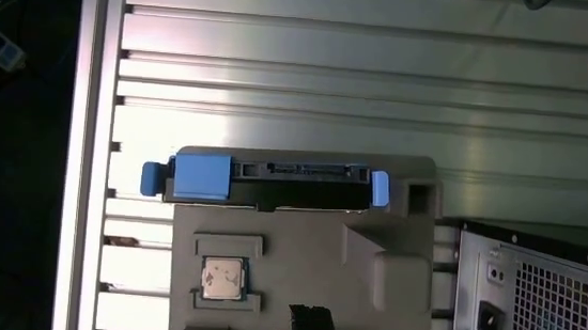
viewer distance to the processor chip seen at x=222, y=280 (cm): 34.0
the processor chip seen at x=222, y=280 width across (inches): 1.3
